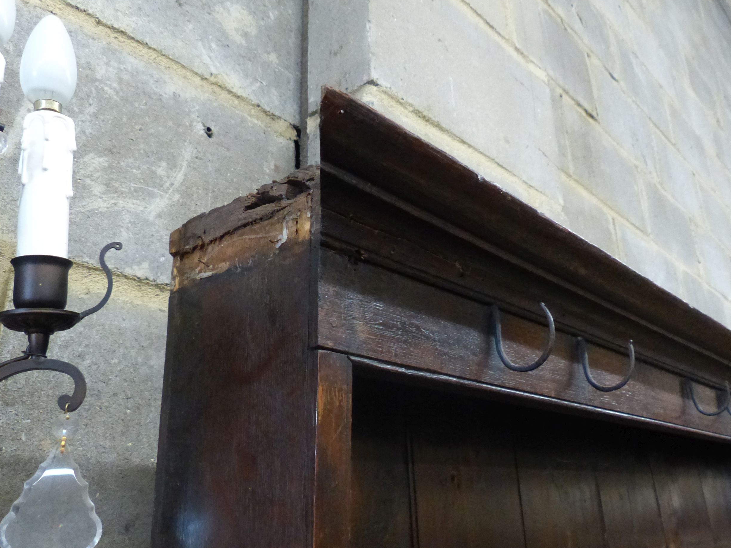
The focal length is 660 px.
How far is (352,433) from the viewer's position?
625 millimetres

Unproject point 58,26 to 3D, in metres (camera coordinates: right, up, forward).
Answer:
(-0.20, 0.16, 0.44)

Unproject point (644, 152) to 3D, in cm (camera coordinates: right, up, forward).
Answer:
(69, 30, 164)

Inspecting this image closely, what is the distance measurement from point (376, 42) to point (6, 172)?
0.42m

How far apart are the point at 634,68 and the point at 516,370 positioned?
1429 millimetres

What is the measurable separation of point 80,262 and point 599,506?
0.77 m

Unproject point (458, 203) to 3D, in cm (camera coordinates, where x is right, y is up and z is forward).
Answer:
(7, 6, 53)

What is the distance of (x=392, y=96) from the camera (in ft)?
2.47

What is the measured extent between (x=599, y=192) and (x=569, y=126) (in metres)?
0.15

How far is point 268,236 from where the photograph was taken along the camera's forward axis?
48 cm

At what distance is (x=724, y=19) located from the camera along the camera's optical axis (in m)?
3.13

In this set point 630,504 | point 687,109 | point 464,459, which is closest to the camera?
point 464,459

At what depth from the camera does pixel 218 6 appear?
77 cm

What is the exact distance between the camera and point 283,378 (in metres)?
0.44

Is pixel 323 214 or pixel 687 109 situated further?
pixel 687 109

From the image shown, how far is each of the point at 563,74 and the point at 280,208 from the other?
1022mm

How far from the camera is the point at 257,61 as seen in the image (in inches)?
31.1

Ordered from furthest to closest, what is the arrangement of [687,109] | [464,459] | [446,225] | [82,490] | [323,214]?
[687,109] > [464,459] > [446,225] > [323,214] > [82,490]

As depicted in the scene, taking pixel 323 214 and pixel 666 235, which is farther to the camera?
pixel 666 235

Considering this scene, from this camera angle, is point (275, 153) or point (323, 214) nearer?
point (323, 214)

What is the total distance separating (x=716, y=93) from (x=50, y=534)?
2.76 meters

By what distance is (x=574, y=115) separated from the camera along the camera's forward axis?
4.35 feet

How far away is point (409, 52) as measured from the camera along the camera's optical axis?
806mm
